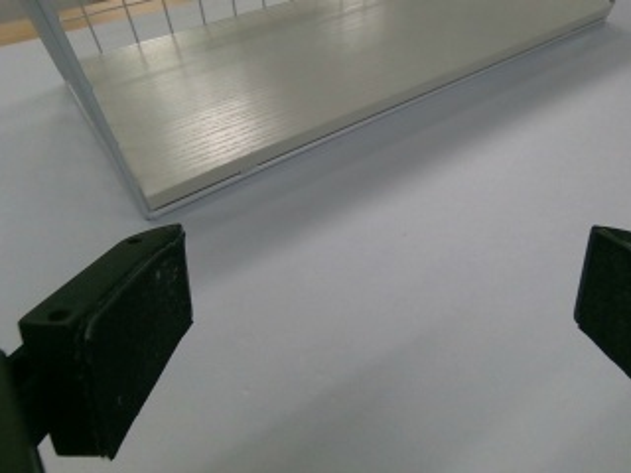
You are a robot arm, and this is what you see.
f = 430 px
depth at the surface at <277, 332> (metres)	0.181
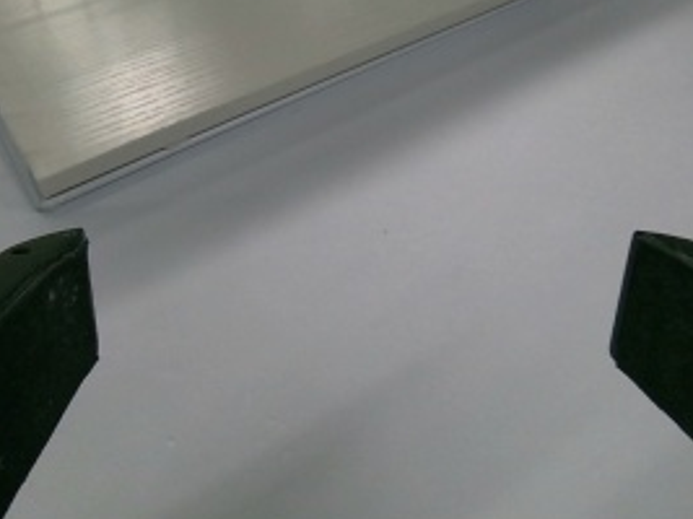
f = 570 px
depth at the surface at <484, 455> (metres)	0.166
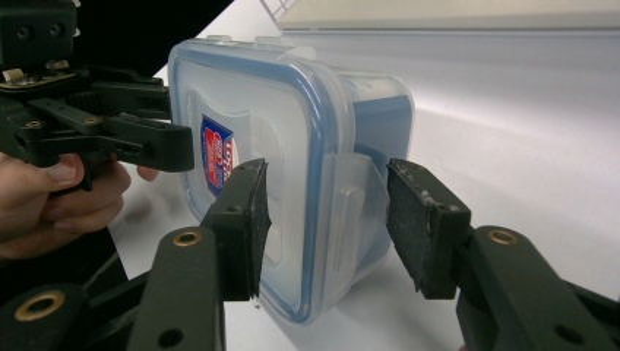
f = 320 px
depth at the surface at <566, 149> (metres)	0.133
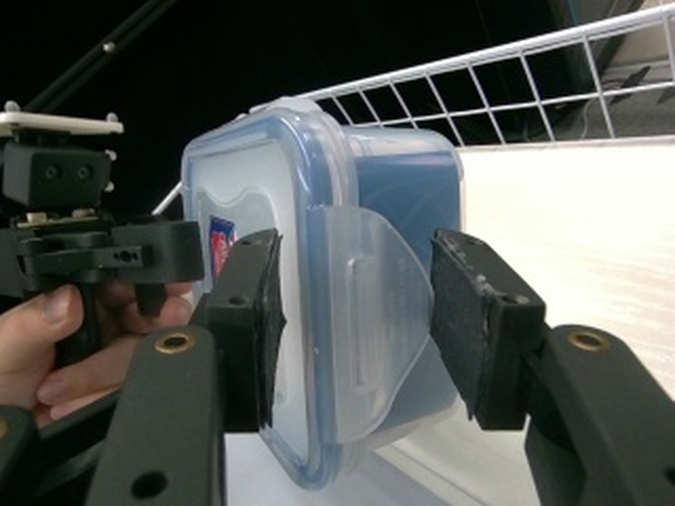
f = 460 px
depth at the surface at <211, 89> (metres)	1.229
